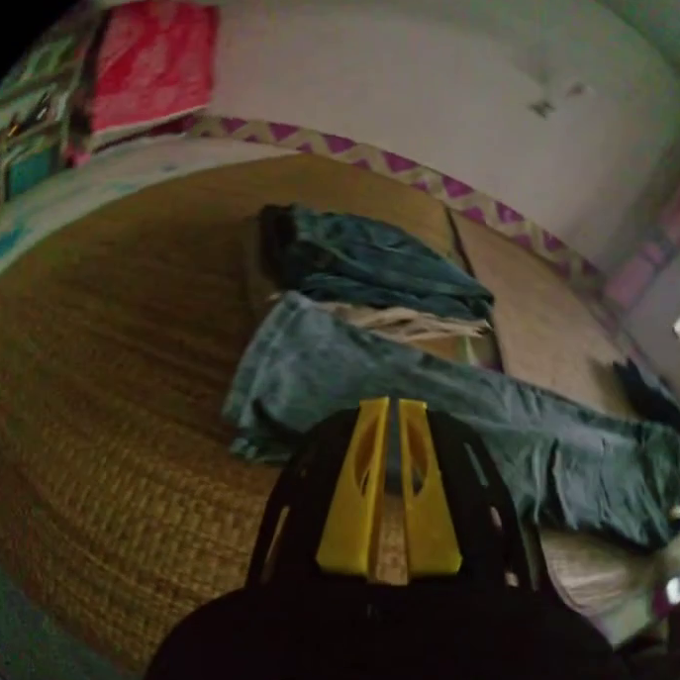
**Question:** Estimate how far from the lens point <366, 224> is.
**Answer:** Relative to the camera, point <366, 224> sits at a depth of 630 mm.

**Question:** whats closer to the camera point <210, 392> or point <503, 201>
**Answer:** Of point <210, 392> and point <503, 201>, the camera is closer to point <210, 392>.

**Question:** Tell me the depth offset from point <487, 340> to point <597, 199>.
**Answer:** The depth offset of point <597, 199> relative to point <487, 340> is 804 mm.

**Question:** Straight-line distance, point <210, 392> to point <503, 201>?
**Answer:** Measured point to point, point <210, 392> and point <503, 201> are 2204 mm apart.

